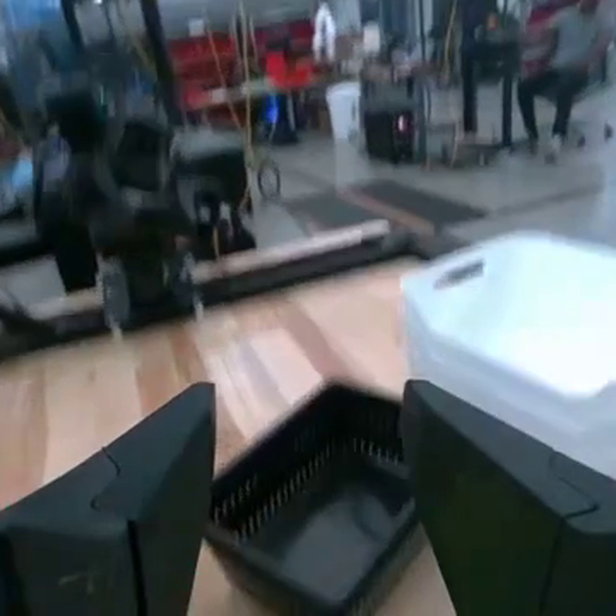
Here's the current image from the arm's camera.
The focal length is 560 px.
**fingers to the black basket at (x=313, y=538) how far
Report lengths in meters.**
0.290 m.

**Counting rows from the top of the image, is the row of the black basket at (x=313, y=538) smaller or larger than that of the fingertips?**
Larger.

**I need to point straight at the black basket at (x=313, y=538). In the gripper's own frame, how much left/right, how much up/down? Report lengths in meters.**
Right: 0.026 m / down: 0.213 m.

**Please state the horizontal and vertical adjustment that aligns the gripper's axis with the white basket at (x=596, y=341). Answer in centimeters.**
Right: 24.5 cm / down: 11.3 cm.

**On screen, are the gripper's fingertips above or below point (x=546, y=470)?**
Above.

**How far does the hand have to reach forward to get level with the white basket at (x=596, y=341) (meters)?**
0.287 m.

